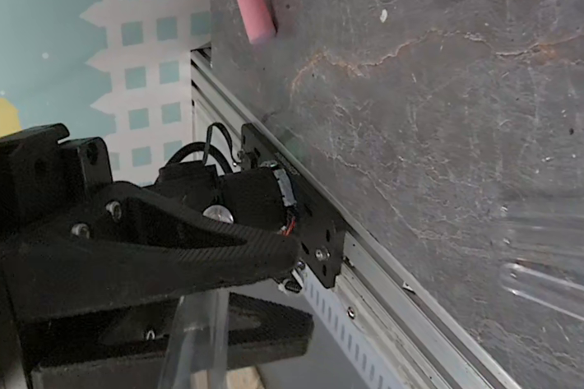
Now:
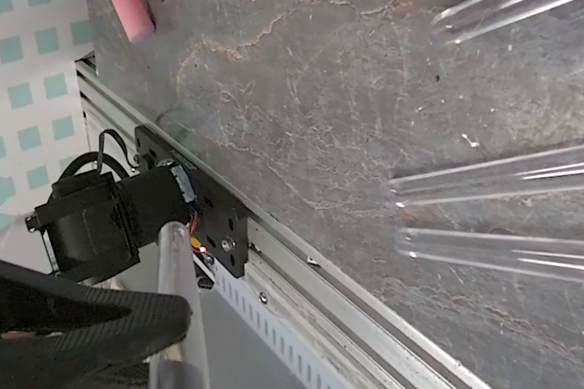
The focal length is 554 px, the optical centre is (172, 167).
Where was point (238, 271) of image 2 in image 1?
[328, 282]
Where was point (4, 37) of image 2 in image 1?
[128, 21]
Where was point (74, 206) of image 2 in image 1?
[178, 190]
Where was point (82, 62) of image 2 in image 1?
[197, 52]
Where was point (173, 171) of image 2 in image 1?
[276, 173]
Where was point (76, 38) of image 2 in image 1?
[195, 28]
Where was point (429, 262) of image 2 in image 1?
[535, 312]
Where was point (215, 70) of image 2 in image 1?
[333, 83]
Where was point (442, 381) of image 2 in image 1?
out of view
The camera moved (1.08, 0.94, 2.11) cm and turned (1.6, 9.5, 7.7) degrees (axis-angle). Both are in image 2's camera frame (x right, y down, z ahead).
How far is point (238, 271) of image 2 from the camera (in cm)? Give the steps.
In image 1: (328, 282)
Lens distortion: small, but non-square pixels can throw off triangulation
Depth by eye ≈ 48.4 cm
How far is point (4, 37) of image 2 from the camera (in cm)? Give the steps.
In image 1: (128, 21)
Lens distortion: small, but non-square pixels can throw off triangulation
Depth by eye ≈ 71.6 cm
